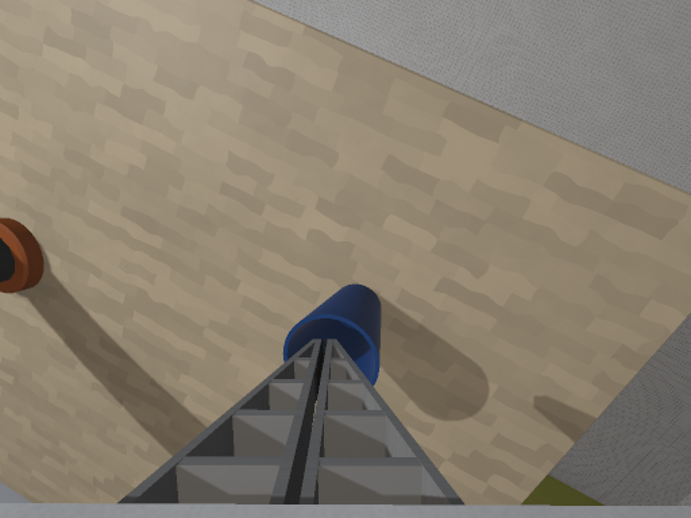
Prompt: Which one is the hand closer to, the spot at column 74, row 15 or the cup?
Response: cup

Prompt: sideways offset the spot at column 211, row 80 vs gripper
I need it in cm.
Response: left: 11.4

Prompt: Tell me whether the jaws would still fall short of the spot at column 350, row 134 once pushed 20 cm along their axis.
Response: no

